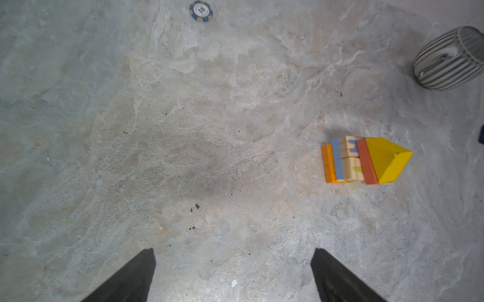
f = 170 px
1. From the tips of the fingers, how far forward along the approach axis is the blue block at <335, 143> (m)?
0.187
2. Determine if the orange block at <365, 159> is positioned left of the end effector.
no
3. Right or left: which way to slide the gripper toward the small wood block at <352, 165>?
right
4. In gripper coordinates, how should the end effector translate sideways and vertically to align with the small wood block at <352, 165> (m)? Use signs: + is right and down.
(0.170, 0.025)
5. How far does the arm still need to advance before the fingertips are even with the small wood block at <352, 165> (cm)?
14.8
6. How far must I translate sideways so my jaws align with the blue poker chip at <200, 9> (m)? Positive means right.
-0.054
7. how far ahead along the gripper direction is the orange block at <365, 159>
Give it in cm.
14.6
